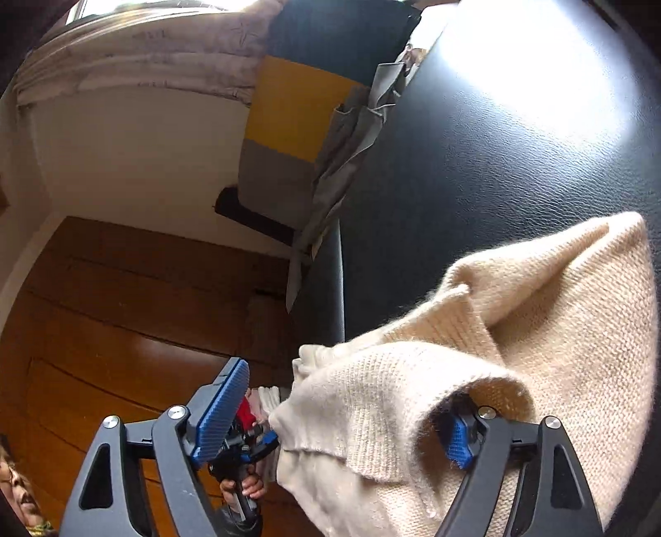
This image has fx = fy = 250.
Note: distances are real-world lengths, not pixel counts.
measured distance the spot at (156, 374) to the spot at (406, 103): 142.0 centimeters
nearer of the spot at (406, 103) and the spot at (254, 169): The spot at (406, 103)
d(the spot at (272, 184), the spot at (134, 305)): 103.5 centimeters
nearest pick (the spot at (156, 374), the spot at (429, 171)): The spot at (429, 171)
